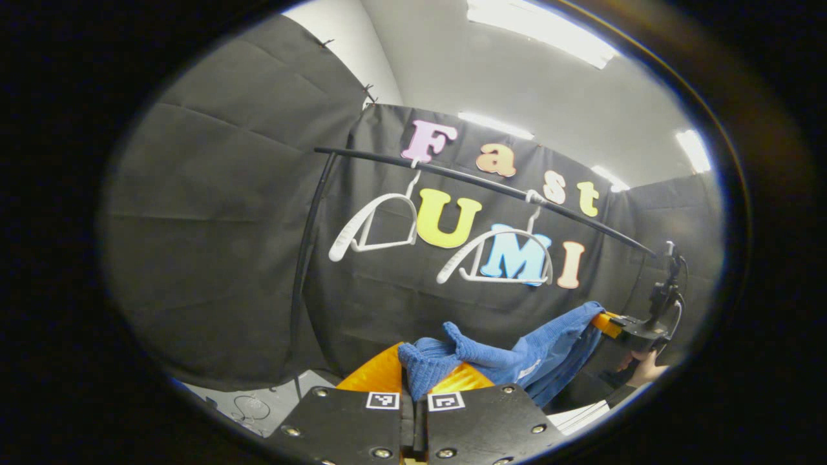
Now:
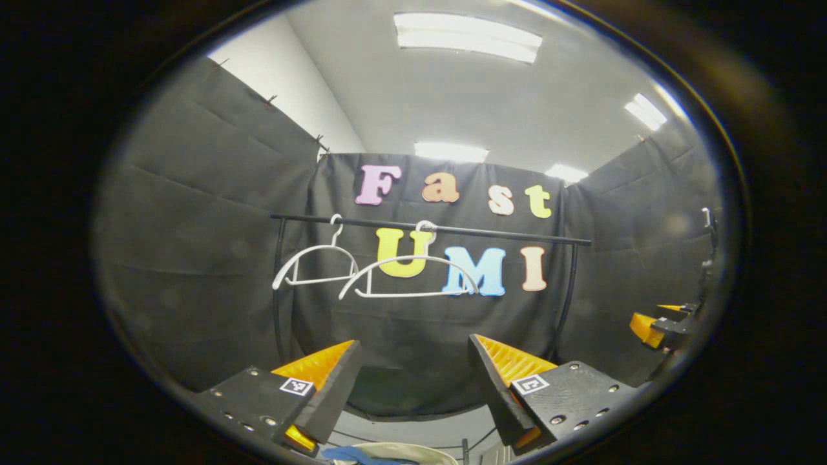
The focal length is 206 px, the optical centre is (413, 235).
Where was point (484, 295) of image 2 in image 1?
[525, 284]
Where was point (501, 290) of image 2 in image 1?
[539, 282]
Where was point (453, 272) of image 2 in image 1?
[496, 252]
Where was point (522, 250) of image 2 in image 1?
[564, 244]
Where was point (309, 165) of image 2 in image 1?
[354, 111]
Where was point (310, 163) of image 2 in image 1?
[355, 109]
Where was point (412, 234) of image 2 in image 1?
[461, 201]
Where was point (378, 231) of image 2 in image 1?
[423, 191]
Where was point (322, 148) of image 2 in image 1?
[368, 98]
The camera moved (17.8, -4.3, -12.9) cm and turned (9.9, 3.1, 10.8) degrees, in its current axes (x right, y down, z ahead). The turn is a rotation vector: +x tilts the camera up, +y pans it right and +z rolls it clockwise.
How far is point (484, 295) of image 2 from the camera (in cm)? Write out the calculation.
Match in image 1: (525, 284)
Lens distortion: too large to triangulate
Depth by eye: about 105.1 cm
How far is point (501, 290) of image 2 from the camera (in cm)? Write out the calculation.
Match in image 1: (539, 282)
Lens distortion: too large to triangulate
Depth by eye: about 106.0 cm
